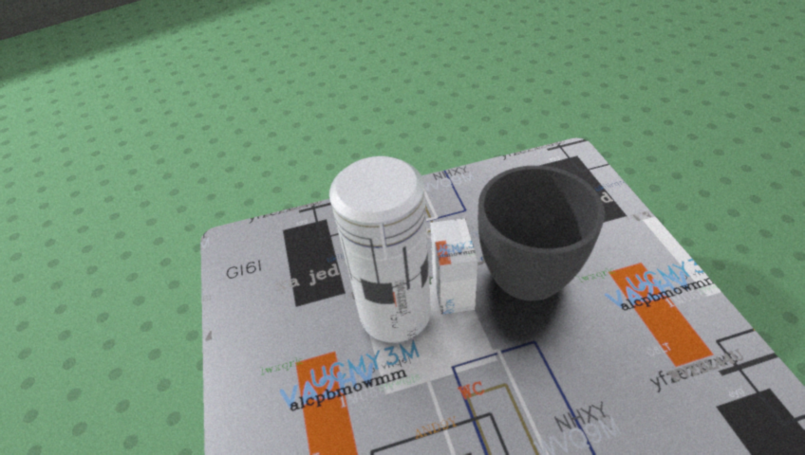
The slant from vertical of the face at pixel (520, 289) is 16 degrees.
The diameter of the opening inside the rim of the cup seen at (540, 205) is 0.08 metres.
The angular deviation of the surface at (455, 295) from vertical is 0 degrees.
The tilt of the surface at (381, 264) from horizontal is 90 degrees.
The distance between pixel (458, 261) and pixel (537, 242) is 0.10 metres.
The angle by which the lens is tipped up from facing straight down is 42 degrees.
